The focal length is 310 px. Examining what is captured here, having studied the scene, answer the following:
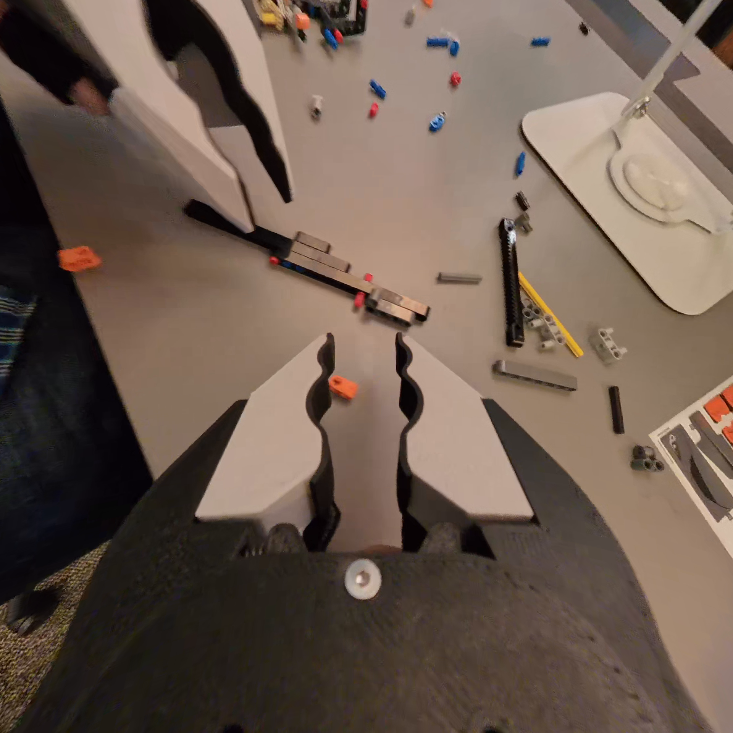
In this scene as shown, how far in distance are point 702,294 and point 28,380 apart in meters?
0.474

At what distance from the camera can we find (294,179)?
21.1cm

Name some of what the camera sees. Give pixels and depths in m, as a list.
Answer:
- short grey axle (459, 278): 0.206 m
- sticker sheet (698, 444): 0.205 m
- grey beam (533, 375): 0.189 m
- yellow axle (549, 313): 0.210 m
- black gear rack (511, 281): 0.209 m

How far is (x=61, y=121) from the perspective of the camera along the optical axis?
0.189 metres

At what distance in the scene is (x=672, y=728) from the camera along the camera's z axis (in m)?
0.039

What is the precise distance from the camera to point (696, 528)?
7.28 inches

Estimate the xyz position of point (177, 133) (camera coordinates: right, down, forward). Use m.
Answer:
(-0.075, -0.093, 0.122)

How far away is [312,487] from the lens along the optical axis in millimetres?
69

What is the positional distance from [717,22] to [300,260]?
83.46 inches

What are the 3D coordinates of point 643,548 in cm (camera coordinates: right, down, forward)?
(15.8, 10.4, 17.5)

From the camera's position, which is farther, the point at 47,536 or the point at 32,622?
the point at 32,622

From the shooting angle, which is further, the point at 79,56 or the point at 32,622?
the point at 32,622

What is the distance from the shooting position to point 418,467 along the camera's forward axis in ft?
0.238

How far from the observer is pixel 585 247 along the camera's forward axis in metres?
0.244

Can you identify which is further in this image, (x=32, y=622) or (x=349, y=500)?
(x=32, y=622)

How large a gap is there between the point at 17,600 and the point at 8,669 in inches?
5.52

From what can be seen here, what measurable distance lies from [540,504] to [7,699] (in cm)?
106.2

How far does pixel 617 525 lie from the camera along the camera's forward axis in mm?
176
